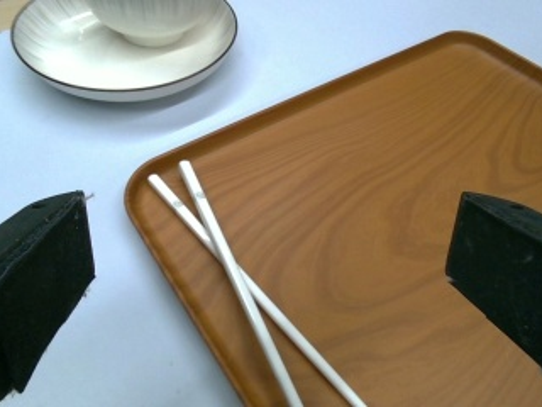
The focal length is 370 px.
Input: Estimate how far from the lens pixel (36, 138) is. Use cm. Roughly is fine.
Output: Around 25 cm.
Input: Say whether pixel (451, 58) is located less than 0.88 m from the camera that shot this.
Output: yes
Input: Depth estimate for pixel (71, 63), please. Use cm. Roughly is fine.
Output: About 29 cm from the camera.
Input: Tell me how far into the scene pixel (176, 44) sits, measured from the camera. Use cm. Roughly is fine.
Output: 32 cm.
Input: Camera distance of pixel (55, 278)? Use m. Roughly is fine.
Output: Somewhere near 0.07 m.
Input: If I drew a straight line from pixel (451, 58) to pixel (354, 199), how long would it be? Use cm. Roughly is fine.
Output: They're about 22 cm apart.
